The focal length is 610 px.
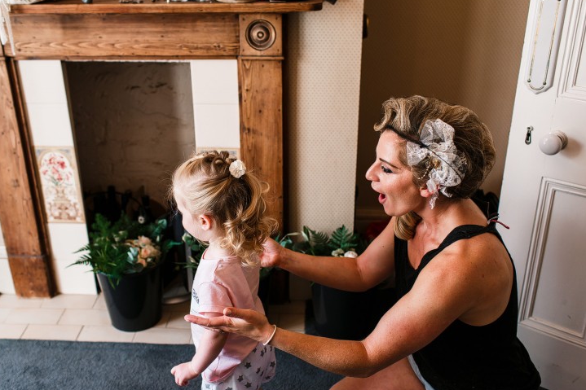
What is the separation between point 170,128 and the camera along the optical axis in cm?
291

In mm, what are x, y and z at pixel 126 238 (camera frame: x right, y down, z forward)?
(-710, 184, 2615)

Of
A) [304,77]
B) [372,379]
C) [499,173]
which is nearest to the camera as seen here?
[372,379]

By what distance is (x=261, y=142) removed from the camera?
95.8 inches

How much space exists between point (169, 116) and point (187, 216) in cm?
140

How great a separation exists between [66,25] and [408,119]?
58.4 inches

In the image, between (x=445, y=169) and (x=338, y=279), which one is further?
(x=338, y=279)

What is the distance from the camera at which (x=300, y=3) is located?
6.98 ft

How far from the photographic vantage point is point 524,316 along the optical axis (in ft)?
7.20

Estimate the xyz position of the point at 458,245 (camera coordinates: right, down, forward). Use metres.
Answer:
(0.40, 0.12, 1.50)

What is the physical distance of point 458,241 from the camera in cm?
151

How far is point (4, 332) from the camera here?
2.58m

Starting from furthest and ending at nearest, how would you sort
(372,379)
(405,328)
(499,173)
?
1. (499,173)
2. (372,379)
3. (405,328)

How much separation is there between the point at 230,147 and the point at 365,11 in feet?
2.89

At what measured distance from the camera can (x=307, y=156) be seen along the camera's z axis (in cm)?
250

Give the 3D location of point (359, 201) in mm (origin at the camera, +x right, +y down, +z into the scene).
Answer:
(333, 33, 3098)

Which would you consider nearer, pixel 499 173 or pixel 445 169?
pixel 445 169

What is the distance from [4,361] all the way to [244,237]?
1.40 m

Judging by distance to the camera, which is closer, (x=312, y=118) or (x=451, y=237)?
(x=451, y=237)

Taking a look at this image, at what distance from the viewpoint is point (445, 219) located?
160 centimetres

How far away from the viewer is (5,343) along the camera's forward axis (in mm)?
2506

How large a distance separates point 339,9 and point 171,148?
3.66 feet

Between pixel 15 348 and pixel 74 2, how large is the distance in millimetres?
1387
